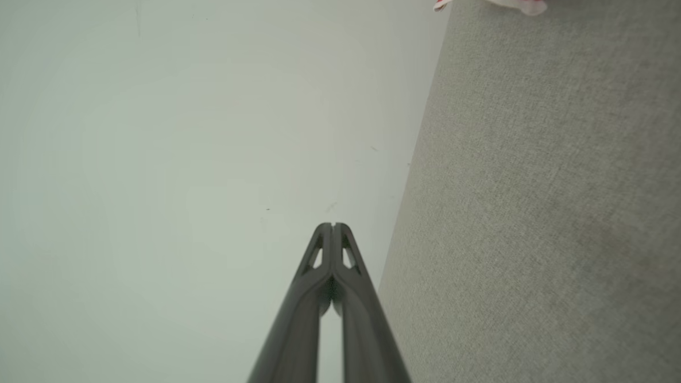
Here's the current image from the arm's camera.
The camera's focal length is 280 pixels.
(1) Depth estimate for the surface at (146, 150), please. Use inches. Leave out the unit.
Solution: 16.5
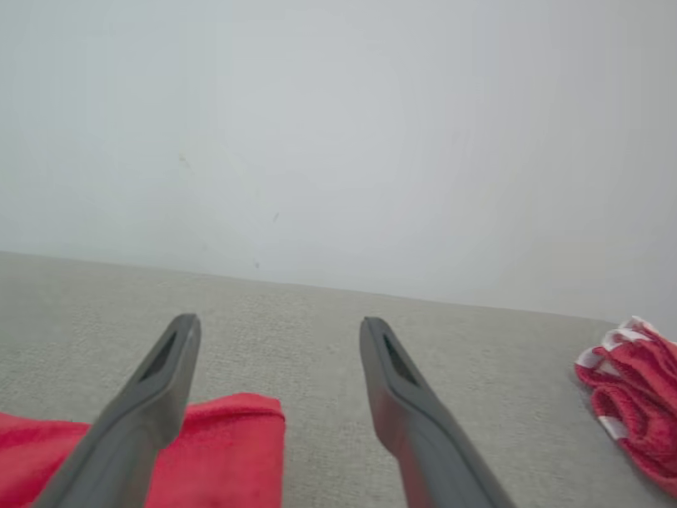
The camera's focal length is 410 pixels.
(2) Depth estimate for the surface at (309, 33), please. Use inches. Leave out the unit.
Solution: 23.2
